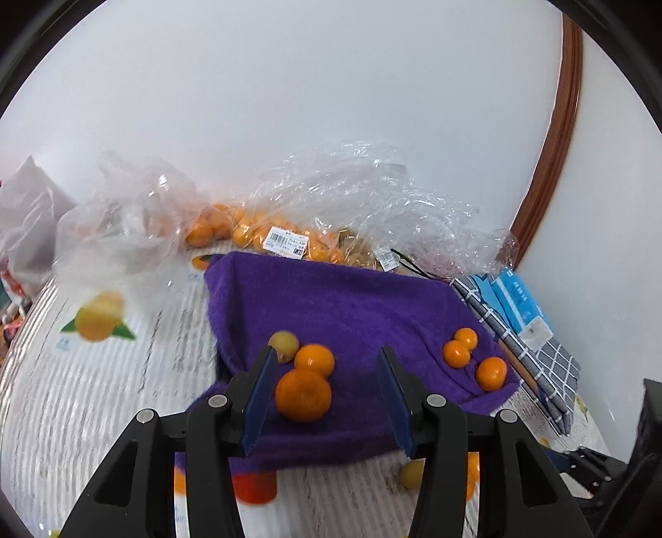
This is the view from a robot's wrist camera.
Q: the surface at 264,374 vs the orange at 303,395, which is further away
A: The orange at 303,395
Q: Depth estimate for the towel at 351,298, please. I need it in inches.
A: 12.6 in
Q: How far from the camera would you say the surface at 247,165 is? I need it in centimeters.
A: 35.9 cm
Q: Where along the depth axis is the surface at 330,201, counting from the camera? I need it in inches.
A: 15.5 in
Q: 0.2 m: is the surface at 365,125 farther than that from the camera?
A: Yes
